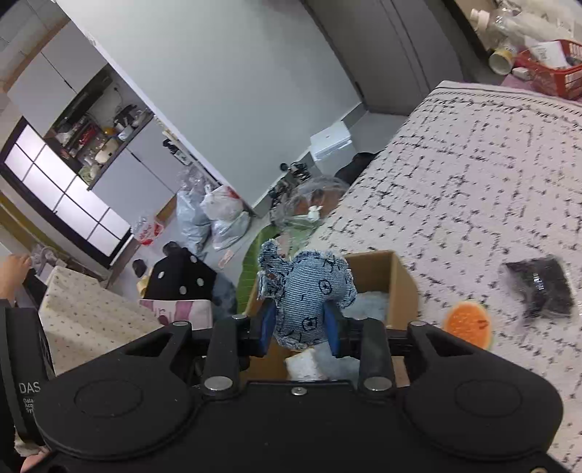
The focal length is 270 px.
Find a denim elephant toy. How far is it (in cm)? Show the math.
Pixel: (300, 285)
Opposite edges: (292, 348), (312, 251)
Size in the image = sqrt((312 - 292)^2 + (348 - 251)^2) = 99 px
True size ≈ 5.5 cm
Distance from the camera = focal length * true size / size in the image = 270 * 5.5 / 99 = 15.0 cm
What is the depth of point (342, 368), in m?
0.205
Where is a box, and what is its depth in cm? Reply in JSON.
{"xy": [374, 270], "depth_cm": 24.4}
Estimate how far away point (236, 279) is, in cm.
121.6
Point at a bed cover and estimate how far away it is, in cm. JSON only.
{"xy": [475, 184], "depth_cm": 30.2}
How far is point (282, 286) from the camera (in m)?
0.141
